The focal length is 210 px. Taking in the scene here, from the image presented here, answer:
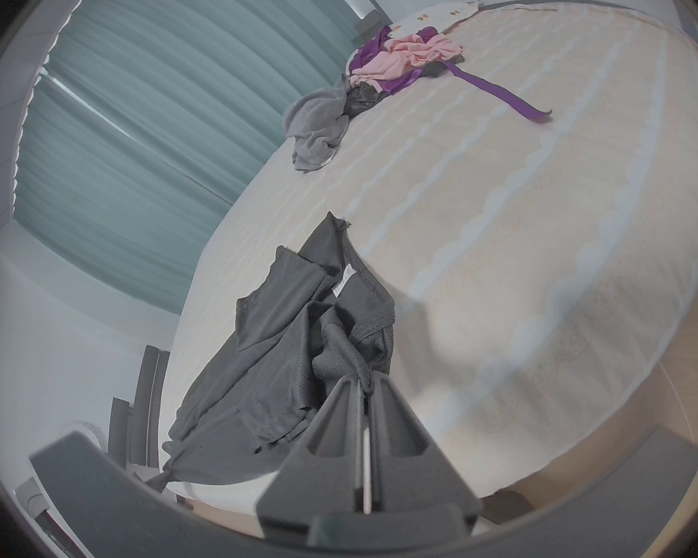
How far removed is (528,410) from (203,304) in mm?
773

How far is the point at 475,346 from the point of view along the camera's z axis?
0.350ft

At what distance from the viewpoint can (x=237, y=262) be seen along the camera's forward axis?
0.504m

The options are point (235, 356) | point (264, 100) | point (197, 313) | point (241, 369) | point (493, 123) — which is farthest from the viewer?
point (264, 100)

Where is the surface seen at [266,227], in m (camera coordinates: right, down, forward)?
(-0.187, -0.115, 0.450)

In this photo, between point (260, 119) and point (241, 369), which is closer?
point (241, 369)

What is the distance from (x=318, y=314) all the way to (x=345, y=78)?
590 millimetres

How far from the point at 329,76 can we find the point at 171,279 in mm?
2343

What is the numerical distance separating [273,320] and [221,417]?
6.38 inches

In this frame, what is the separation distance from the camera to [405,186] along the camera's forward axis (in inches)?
7.97

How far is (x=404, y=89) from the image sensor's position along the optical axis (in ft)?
1.078

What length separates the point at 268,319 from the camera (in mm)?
241

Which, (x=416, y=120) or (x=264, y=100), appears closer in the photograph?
(x=416, y=120)

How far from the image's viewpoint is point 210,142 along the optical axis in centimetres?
115.9

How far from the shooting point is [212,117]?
1047mm

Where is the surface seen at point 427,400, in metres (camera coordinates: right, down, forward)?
(0.046, 0.073, 0.111)

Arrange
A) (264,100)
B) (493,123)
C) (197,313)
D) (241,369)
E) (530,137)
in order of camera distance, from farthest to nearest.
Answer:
(264,100)
(197,313)
(241,369)
(493,123)
(530,137)

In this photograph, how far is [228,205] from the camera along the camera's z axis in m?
1.522

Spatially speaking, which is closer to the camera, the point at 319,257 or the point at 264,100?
the point at 319,257

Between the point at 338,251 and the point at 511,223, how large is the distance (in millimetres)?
158

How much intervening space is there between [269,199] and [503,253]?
0.590 m

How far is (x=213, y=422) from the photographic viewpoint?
235 mm

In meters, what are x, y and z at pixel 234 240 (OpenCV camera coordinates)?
(-0.388, -0.126, 0.652)
